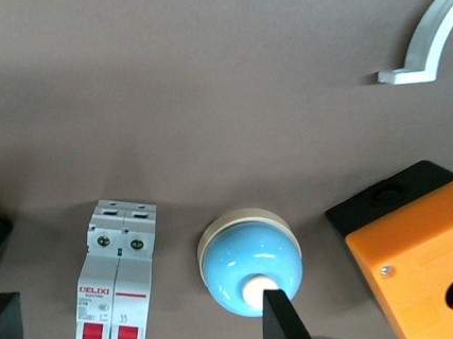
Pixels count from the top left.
For the circuit breaker to have a larger x coordinate than the blue knob, which way must the x-axis increase across the image: right or left?
A: left
B: right

A

From the viewpoint of someone facing the lens, which side is the circuit breaker on when compared to the blue knob, right or left?
A: right
B: left

A

